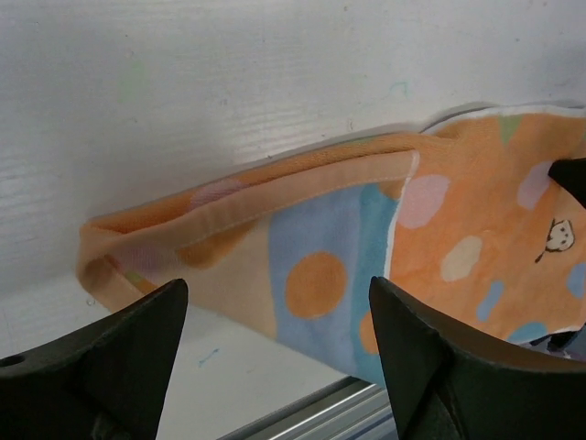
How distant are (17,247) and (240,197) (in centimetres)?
9.6

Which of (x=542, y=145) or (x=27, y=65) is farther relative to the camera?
(x=542, y=145)

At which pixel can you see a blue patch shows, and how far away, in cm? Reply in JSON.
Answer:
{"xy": [320, 229], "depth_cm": 21.8}

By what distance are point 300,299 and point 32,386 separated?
181 mm

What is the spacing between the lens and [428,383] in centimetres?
8.6

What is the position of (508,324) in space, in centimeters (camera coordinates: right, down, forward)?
(22.3, 10.8, 37.6)

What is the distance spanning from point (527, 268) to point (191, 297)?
1.084ft

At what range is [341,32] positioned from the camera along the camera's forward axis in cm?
17.3

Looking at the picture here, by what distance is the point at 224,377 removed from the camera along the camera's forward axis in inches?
9.16

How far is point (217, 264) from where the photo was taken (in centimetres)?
19.3

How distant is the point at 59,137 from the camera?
0.452ft

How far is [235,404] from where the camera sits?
0.819ft

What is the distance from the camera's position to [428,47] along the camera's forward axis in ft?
0.654

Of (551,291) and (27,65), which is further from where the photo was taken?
(551,291)

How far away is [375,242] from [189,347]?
0.133 meters

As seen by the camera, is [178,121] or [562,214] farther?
[562,214]

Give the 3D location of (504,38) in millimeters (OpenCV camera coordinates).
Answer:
(129, -116, 222)

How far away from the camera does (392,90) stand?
0.200 metres
